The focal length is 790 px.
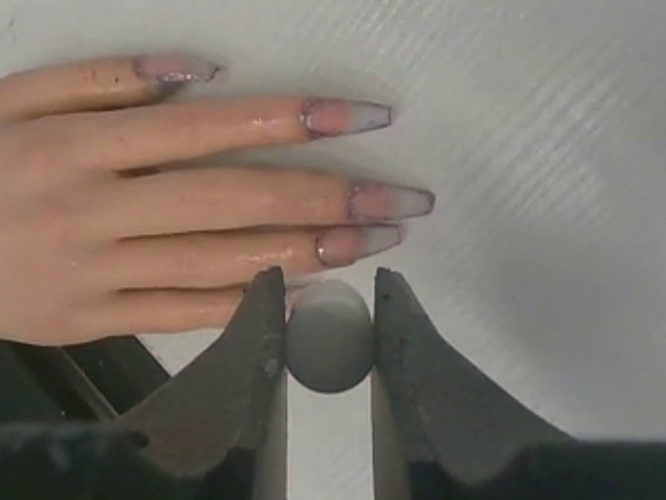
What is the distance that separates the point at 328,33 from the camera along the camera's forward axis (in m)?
0.229

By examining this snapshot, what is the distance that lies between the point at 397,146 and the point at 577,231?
0.180 feet

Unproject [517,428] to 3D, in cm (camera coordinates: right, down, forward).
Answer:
(1.8, 1.8, 7.9)

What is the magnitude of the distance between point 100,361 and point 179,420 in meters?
0.204

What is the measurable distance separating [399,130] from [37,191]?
0.107 metres

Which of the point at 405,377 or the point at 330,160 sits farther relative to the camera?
the point at 330,160

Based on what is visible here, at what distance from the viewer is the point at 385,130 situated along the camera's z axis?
226 millimetres

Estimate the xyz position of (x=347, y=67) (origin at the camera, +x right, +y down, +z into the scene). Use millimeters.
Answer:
(4, -53, 228)

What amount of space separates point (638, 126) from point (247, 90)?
0.113m

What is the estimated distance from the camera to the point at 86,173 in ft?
0.753

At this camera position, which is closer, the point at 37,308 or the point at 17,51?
the point at 37,308

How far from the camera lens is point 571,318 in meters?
0.211

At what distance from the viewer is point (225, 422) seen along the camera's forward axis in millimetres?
83

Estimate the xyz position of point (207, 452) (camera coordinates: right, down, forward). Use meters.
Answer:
(-0.011, 0.018, 0.072)

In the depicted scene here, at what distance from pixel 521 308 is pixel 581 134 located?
0.050 m

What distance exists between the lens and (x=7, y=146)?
233 mm

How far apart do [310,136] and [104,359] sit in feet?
0.371

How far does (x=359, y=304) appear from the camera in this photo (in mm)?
126

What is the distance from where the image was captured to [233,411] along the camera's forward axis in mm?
85

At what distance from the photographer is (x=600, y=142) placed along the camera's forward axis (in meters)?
0.205

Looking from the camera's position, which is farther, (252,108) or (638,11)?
(252,108)

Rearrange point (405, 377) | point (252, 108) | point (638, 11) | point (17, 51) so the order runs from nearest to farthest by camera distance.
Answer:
point (405, 377), point (638, 11), point (252, 108), point (17, 51)

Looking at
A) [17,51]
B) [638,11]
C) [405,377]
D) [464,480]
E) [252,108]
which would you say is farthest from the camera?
[17,51]
